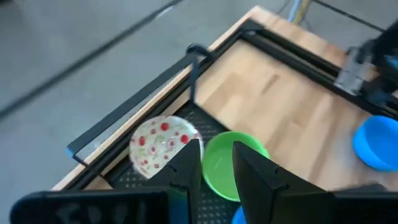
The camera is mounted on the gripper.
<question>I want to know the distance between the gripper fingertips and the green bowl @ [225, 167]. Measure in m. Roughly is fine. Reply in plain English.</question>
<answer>Measured from the fingertips, the green bowl @ [225, 167] is 0.29 metres away.</answer>
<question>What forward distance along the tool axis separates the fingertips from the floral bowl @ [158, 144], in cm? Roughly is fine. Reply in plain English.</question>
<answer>The axial distance from the jaws to the floral bowl @ [158, 144] is 25 centimetres.</answer>
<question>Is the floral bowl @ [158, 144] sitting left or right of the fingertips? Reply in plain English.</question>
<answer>Relative to the gripper, the floral bowl @ [158, 144] is on the left.</answer>
